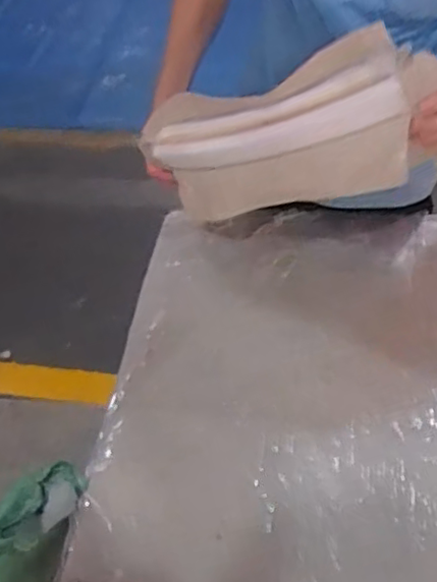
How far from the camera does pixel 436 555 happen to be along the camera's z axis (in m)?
0.682

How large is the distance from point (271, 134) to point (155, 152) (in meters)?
0.188

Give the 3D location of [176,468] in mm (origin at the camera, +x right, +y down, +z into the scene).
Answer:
(-50, 213, 756)

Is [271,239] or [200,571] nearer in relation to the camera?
[200,571]

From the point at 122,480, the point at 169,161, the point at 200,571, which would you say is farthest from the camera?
the point at 169,161

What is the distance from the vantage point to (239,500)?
2.371 ft

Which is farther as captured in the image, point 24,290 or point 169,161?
point 24,290

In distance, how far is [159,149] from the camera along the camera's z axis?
0.957m

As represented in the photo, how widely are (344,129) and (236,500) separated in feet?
1.542

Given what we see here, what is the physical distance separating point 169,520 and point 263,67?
77.8 cm

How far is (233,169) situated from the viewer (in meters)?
0.929

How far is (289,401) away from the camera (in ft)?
2.719

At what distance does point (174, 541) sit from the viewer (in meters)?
0.691

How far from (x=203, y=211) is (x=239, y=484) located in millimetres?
436

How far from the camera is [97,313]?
2041 mm

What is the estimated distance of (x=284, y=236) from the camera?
1051 millimetres

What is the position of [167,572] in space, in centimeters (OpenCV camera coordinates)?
(-5.5, 30.4, 67.2)

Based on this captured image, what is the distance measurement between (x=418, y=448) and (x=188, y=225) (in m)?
0.518

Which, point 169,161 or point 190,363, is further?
point 169,161

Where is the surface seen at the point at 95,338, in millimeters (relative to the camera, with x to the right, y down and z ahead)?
(-386, 148, 1983)

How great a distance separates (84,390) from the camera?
1.778 m

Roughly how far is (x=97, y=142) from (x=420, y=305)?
6.264 feet

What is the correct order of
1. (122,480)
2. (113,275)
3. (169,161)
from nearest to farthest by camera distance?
(122,480), (169,161), (113,275)
